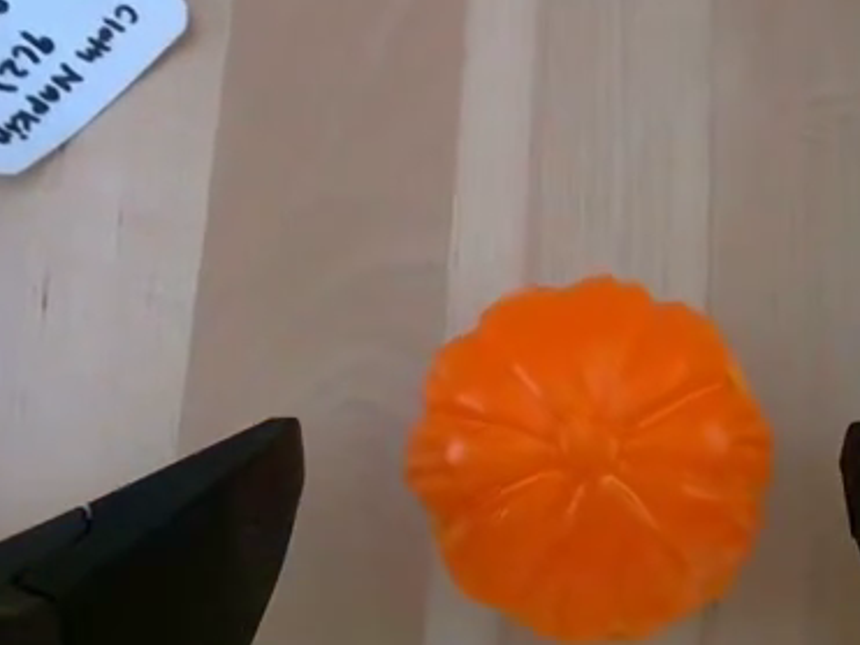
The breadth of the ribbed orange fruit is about 0.046 m.
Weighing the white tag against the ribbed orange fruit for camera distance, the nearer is the ribbed orange fruit.
